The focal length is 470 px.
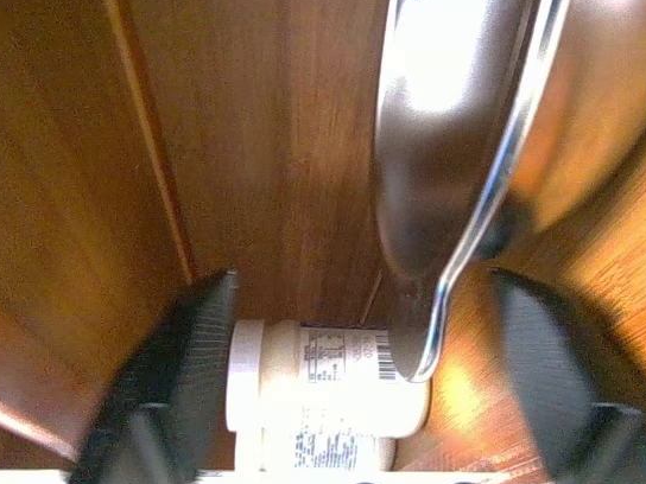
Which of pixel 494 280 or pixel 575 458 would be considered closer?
pixel 575 458

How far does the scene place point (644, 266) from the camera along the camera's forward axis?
0.089 metres

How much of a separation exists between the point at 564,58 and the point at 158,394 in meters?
0.076

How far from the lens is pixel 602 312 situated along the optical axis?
9.2 centimetres

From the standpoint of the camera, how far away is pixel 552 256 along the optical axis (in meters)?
0.102

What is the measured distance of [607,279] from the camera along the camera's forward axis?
0.093 metres

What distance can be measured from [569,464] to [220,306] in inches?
2.88

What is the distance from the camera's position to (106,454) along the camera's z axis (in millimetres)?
62

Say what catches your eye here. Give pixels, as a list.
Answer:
- steel bowl (483, 115)
- white bottle (329, 396)

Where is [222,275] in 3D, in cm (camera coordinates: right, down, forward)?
(-2.3, 0.8, 10.8)

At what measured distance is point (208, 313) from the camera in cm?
9.3

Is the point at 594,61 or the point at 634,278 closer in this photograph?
the point at 594,61

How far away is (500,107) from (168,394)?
0.218ft

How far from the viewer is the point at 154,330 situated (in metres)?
0.086

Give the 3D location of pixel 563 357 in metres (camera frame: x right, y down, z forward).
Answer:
(0.041, 0.020, 0.079)

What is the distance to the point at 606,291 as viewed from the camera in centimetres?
9.3

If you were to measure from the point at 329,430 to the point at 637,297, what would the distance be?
0.375 ft
